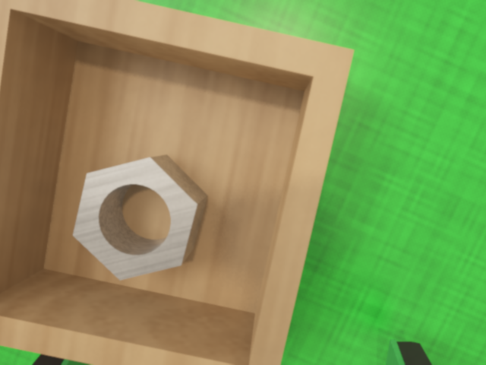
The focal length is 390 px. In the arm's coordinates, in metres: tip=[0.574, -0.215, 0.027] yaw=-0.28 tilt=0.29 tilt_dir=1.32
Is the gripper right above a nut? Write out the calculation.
Nut: pixel (112, 227)
Going straight down, the gripper lands at: (242, 329)
Error right in the image ~ -0.038 m
Error up in the image ~ 0.038 m
Image right, in the arm's axes = (cos(yaw), sin(yaw)) = (cos(-0.28), sin(-0.28)) = (0.961, -0.276)
Image up, in the arm's axes = (-sin(yaw), cos(yaw)) = (0.276, 0.961)
Move = error right * image right + error up * image up = -0.038 * (0.961, -0.276) + 0.038 * (0.276, 0.961) = (-0.026, 0.047) m
Goal = tip + move = (0.574, -0.215) + (-0.026, 0.047) = (0.548, -0.168) m
Distance to move = sqrt((-0.026)**2 + 0.047**2) = 0.054 m
Lined up (within 0.02 m)? 0.054 >= 0.02, so no
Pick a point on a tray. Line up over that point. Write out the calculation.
Tray: pixel (118, 109)
Going straight down, the gripper lands at: (242, 329)
Error right in the image ~ -0.039 m
Error up in the image ~ 0.074 m
Image right, in the arm's axes = (cos(yaw), sin(yaw)) = (cos(-0.28), sin(-0.28)) = (0.961, -0.276)
Image up, in the arm's axes = (-sin(yaw), cos(yaw)) = (0.276, 0.961)
Move = error right * image right + error up * image up = -0.039 * (0.961, -0.276) + 0.074 * (0.276, 0.961) = (-0.017, 0.082) m
Goal = tip + move = (0.574, -0.215) + (-0.017, 0.082) = (0.557, -0.133) m
Distance to move = sqrt((-0.017)**2 + 0.082**2) = 0.084 m
Lined up before moving (within 0.02 m)? 0.084 >= 0.02, so no
